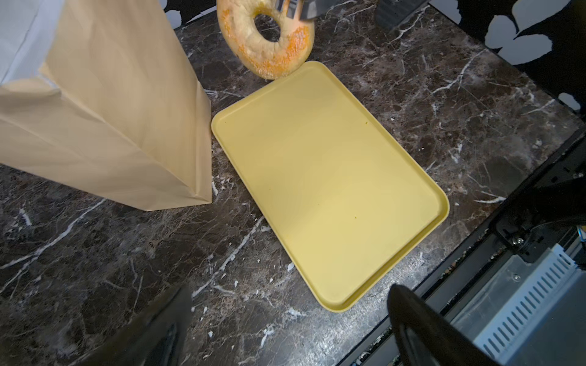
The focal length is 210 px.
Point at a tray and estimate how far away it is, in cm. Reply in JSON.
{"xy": [351, 203], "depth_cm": 35.6}
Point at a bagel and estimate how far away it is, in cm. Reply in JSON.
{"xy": [271, 59], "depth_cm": 18.4}
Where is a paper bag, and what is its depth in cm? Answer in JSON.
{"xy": [104, 118], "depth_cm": 15.3}
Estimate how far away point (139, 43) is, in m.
0.21
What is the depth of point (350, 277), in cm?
31.6
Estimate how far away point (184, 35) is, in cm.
49.5
